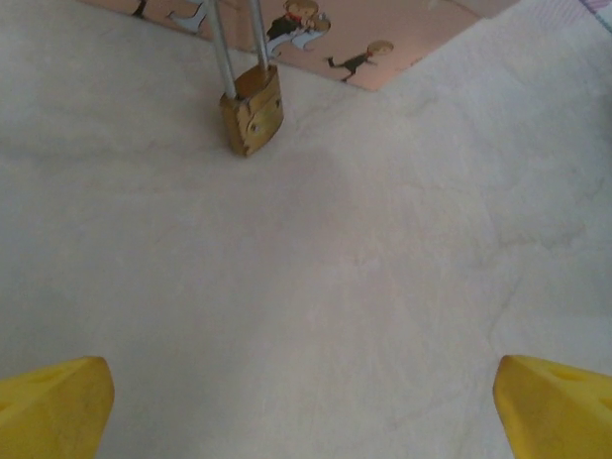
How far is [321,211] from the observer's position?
0.186 metres

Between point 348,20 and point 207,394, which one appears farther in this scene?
point 348,20

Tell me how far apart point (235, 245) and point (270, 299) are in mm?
27

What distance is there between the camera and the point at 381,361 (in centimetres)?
18.9

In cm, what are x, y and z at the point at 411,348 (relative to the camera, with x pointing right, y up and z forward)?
(5.5, -6.2, 20.3)

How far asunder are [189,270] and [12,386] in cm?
7.4

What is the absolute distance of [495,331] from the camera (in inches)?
9.78

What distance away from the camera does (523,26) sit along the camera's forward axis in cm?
37.5

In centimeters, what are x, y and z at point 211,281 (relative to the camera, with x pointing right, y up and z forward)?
(-3.6, -2.0, 14.8)

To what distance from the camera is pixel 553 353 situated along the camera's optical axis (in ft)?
0.936

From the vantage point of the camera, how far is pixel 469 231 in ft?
0.833

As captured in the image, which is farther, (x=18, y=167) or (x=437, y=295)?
(x=437, y=295)

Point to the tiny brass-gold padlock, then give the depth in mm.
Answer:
(253, 111), 149 mm

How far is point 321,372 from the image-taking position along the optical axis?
0.168 metres

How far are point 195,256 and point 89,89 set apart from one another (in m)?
0.070

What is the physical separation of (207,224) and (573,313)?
12.32 inches

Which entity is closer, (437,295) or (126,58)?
(126,58)

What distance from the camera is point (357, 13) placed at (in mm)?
158
